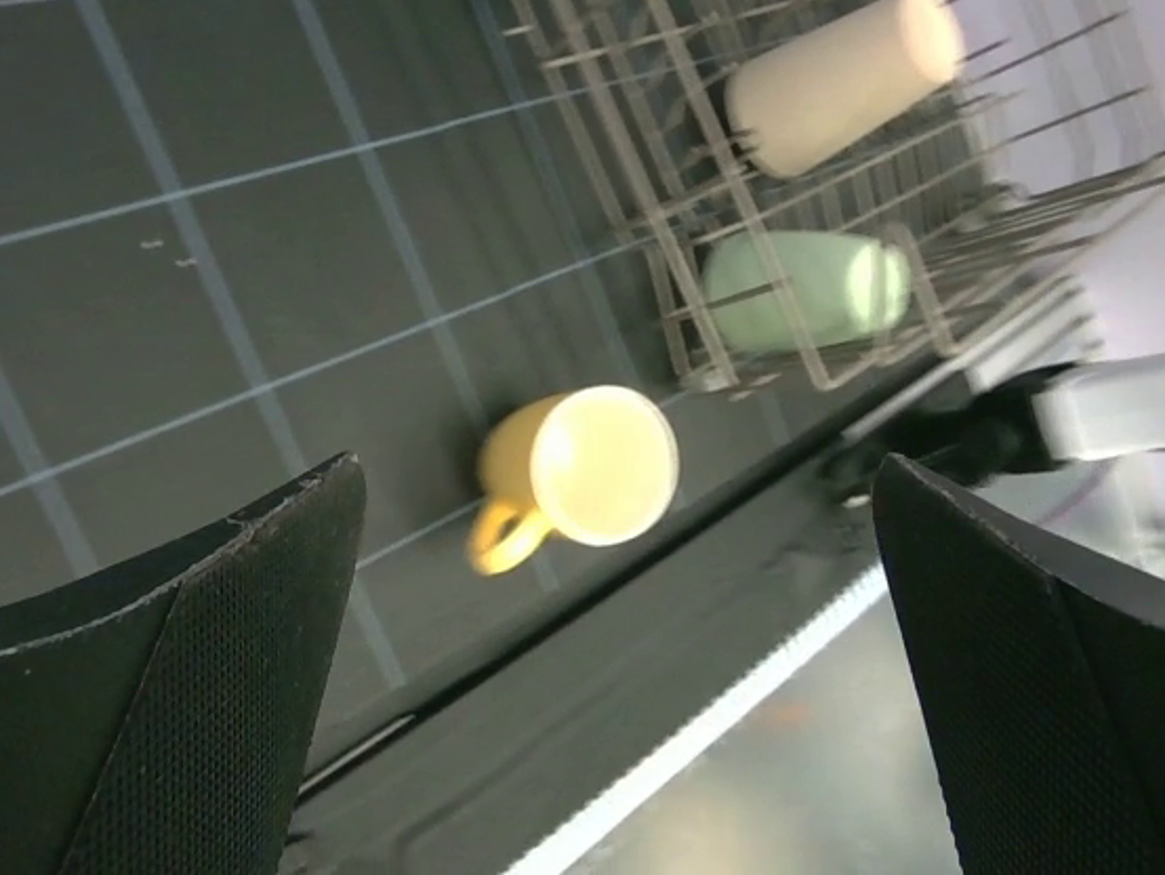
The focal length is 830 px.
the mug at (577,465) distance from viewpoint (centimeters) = 44.4
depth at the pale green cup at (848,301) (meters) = 0.460
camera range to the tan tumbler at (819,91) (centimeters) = 51.5
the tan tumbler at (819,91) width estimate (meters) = 0.072
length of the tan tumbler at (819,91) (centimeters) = 14.5
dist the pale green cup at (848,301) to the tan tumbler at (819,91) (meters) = 0.148
